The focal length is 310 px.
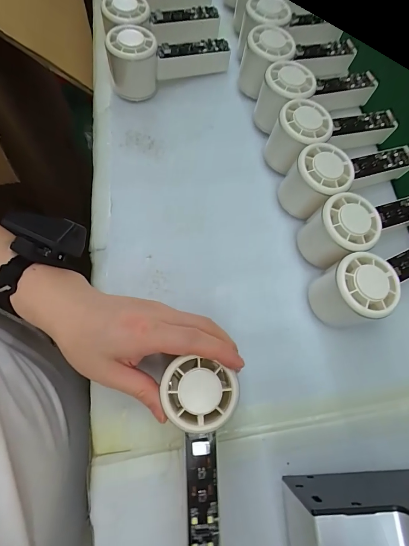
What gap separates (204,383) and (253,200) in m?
0.208

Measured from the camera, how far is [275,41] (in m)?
0.356

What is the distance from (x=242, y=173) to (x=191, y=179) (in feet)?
0.196

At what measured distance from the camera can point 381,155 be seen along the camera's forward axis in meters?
0.337

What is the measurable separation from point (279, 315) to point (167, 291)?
0.116m

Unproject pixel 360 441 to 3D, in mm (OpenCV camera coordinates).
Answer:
(134, 145, 265)

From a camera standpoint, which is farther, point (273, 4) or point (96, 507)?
point (273, 4)

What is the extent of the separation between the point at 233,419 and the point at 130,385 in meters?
0.099

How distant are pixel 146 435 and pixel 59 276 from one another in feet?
0.520

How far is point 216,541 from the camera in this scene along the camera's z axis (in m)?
0.216

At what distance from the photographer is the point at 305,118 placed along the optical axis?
1.024 ft

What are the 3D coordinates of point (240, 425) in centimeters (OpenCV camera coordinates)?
(3.1, 13.3, 26.8)

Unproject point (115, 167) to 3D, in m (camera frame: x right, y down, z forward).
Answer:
(-0.103, -0.122, 0.358)

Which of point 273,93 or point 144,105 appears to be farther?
point 144,105

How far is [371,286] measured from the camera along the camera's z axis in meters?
0.253

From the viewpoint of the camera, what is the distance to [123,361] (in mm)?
236

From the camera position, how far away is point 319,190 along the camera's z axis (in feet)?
0.956

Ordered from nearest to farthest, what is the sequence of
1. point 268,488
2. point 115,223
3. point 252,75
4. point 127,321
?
1. point 127,321
2. point 268,488
3. point 115,223
4. point 252,75

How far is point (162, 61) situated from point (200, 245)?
0.761ft

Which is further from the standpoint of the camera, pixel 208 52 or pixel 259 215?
pixel 208 52

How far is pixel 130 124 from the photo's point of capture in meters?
0.372

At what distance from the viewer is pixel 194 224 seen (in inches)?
13.22

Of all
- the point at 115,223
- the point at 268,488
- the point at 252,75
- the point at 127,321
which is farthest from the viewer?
the point at 252,75
